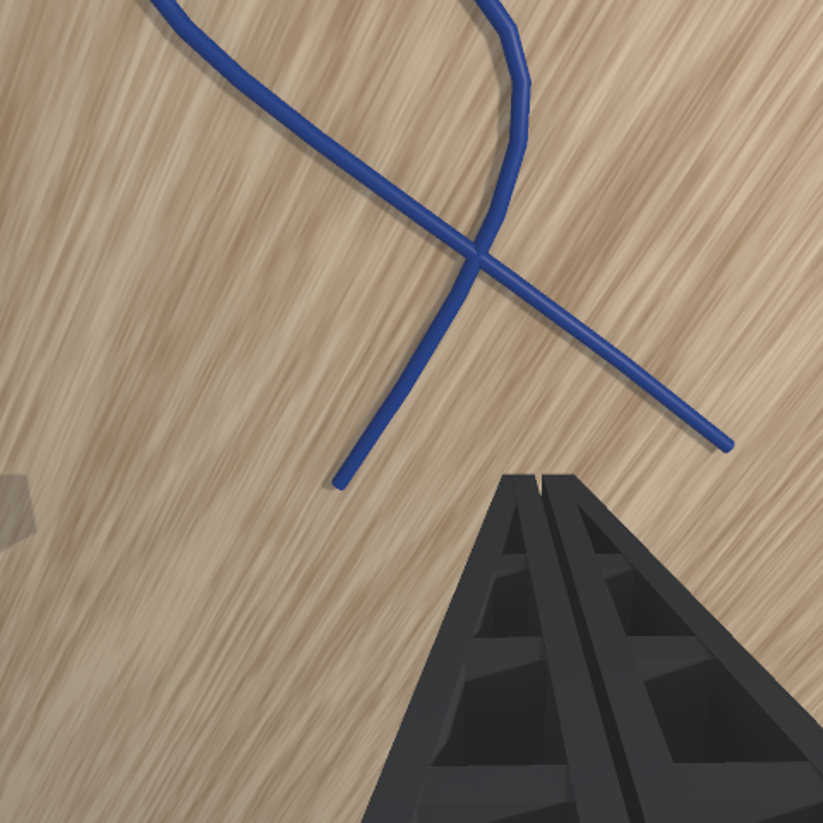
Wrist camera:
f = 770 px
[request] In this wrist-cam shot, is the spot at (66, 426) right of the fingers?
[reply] no
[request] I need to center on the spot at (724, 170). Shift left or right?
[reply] right
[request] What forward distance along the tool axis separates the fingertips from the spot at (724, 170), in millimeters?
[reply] 120
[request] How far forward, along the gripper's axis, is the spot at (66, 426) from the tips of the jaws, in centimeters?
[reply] 11.9
